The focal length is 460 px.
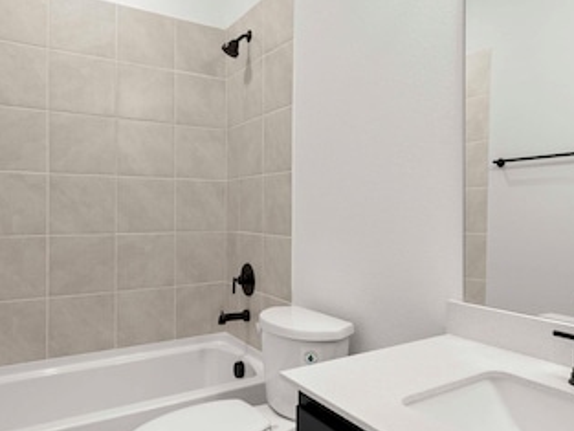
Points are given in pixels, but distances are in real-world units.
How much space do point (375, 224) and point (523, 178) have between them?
55cm

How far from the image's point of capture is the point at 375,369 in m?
0.95

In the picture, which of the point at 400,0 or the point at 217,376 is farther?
the point at 217,376

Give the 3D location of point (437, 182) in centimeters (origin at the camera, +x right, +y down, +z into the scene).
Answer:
(45, -10, 129)

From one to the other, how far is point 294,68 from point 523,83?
110cm

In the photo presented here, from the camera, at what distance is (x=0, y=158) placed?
2.13 meters

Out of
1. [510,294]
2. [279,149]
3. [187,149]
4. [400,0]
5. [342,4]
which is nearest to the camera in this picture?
[510,294]

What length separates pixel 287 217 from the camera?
2.05m

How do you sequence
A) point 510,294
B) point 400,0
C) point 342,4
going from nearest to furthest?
point 510,294
point 400,0
point 342,4

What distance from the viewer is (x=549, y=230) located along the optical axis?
103cm

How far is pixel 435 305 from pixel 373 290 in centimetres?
28

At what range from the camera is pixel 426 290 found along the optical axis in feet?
4.38

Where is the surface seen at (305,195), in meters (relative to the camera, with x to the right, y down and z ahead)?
(0.09, -0.08, 1.91)

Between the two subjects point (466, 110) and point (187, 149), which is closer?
point (466, 110)

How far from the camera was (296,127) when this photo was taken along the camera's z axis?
198 cm

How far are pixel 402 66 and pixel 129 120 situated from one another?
1.48 metres

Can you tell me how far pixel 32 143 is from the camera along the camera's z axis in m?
2.18

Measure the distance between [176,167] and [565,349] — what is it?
201 centimetres

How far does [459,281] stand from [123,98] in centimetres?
185

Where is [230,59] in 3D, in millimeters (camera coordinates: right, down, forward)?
(-291, -862, 2576)

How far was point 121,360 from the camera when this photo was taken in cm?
232

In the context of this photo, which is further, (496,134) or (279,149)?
(279,149)

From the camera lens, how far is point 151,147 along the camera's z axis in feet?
7.94
